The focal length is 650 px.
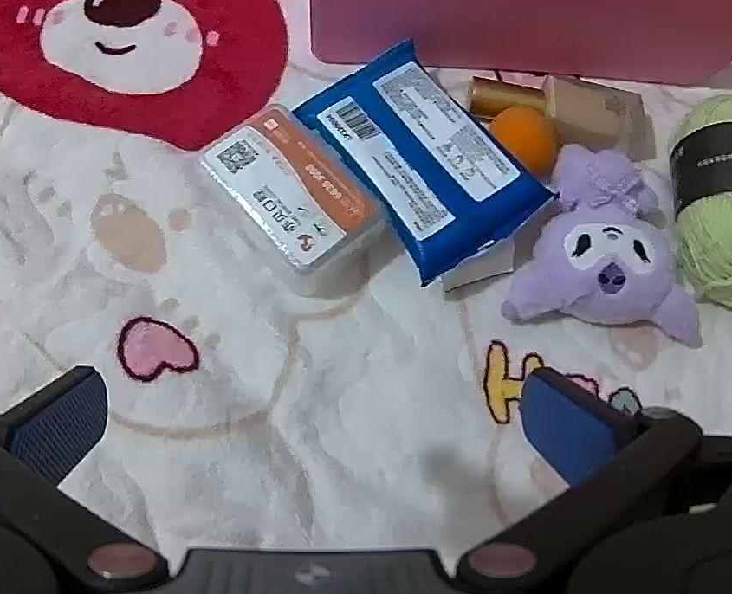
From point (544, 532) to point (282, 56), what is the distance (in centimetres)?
35.3

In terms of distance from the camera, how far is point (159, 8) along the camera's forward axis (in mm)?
369

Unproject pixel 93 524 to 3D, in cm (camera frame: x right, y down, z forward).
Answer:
(-3.1, 2.7, 6.8)

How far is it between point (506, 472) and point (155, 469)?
0.166 m

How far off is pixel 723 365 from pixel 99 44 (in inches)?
16.69

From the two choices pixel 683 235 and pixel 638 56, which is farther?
pixel 638 56

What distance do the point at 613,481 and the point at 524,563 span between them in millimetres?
22

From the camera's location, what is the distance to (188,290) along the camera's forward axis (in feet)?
1.025

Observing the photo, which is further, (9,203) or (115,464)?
(9,203)

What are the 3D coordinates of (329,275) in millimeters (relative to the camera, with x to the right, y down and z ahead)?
(-18, -11, 326)

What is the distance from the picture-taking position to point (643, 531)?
2.66 inches

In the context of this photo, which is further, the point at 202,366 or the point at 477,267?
the point at 477,267

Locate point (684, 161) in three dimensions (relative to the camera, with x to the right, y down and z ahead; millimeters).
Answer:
(182, -72, 329)

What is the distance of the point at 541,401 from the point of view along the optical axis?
0.445 feet

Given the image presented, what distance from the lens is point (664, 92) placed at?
15.49 inches

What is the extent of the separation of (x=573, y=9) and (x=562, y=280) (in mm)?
153

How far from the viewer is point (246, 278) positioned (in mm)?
317

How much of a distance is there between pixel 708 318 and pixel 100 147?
14.22 inches

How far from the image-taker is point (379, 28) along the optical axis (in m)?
0.342

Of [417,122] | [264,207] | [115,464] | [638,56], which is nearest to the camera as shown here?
[115,464]

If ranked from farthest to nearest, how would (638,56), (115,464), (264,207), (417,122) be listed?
(638,56)
(417,122)
(264,207)
(115,464)

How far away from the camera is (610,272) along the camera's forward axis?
309 mm

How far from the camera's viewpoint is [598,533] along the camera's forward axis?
0.227ft
